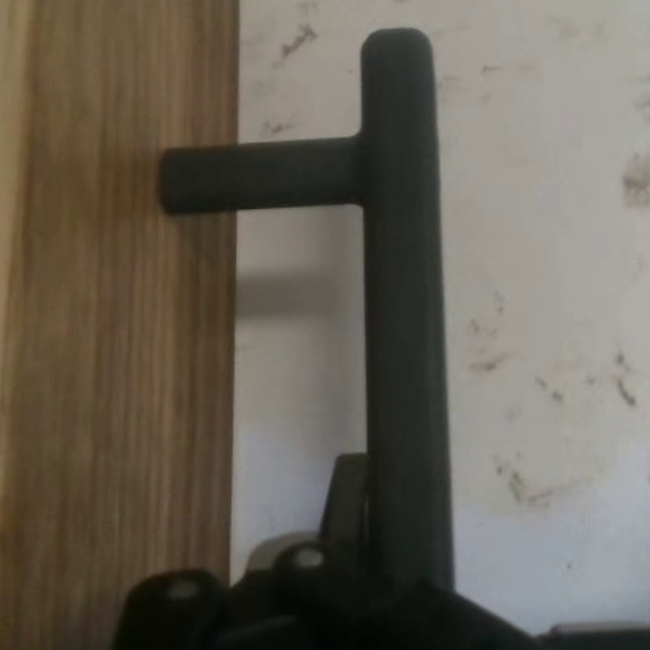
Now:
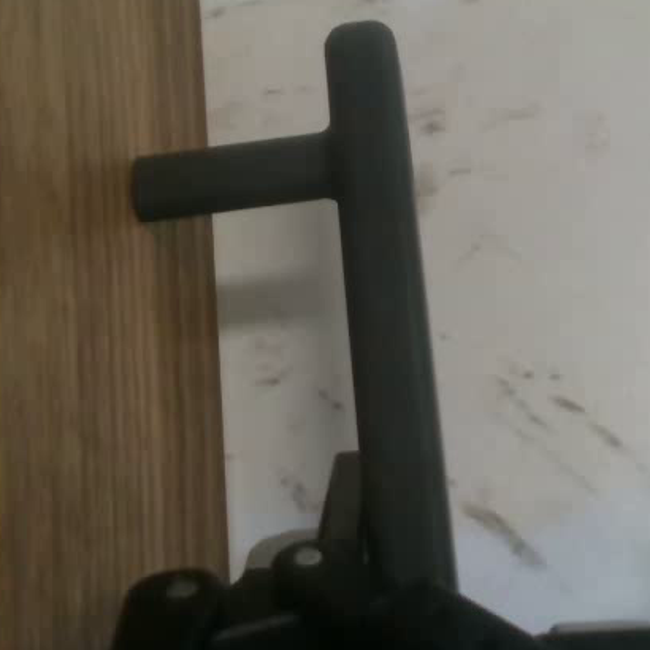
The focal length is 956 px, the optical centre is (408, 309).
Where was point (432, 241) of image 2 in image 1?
out of view
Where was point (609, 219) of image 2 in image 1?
out of view
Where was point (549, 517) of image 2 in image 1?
out of view
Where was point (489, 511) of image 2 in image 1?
out of view
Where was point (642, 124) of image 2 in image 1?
out of view
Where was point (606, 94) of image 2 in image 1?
out of view
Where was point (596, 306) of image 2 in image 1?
out of view
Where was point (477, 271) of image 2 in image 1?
out of view
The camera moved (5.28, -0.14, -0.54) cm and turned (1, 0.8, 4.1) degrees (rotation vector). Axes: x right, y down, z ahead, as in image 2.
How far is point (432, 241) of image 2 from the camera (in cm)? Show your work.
Match in image 1: out of view, so can't triangulate
Depth ~ 25.3 cm
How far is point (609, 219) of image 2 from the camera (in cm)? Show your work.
Match in image 1: out of view, so can't triangulate
Depth ~ 24.8 cm
